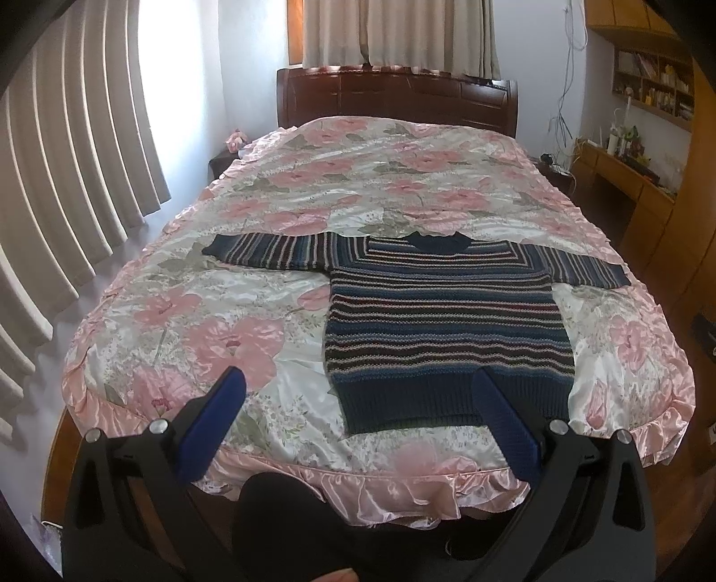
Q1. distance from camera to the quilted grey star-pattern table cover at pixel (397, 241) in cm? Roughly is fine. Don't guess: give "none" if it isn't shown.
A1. none

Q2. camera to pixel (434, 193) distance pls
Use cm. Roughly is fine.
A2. approx. 98 centimetres

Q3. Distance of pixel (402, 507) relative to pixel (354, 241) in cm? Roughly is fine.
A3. approx. 64 centimetres

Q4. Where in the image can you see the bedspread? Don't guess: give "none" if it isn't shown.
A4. (251, 323)

